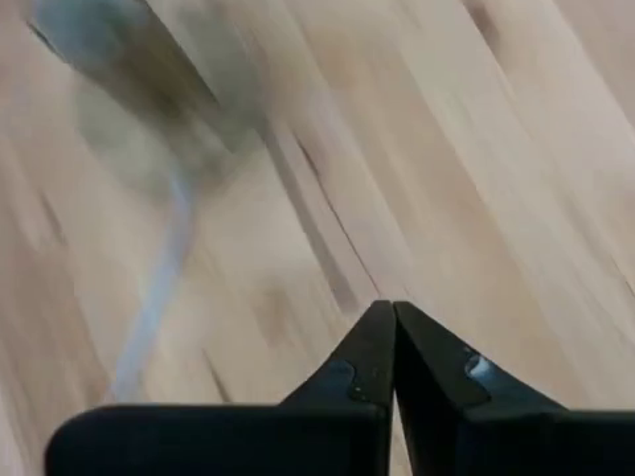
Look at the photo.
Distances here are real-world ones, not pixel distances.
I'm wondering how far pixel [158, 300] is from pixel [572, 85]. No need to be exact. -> 0.24m
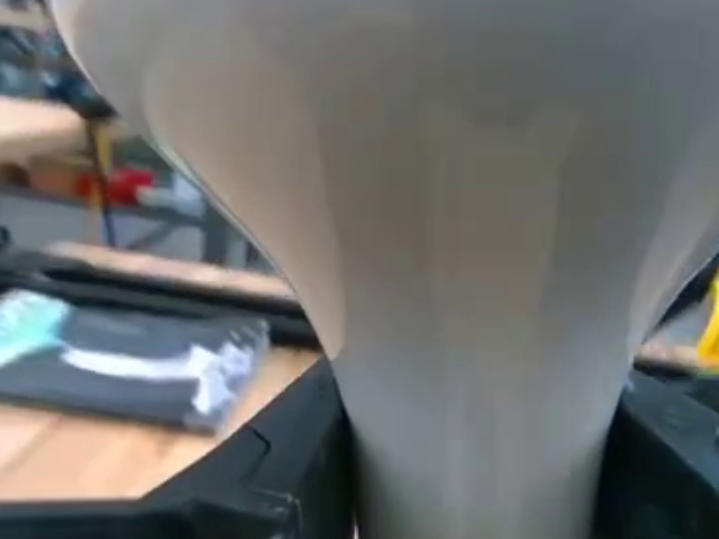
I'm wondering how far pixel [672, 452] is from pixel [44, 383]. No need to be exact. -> 0.46m
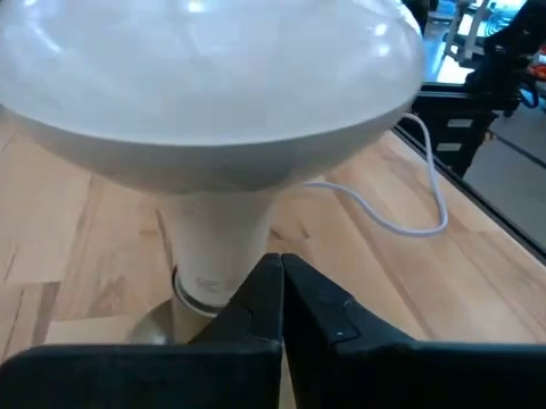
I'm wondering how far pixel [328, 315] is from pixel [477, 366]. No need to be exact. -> 0.03m
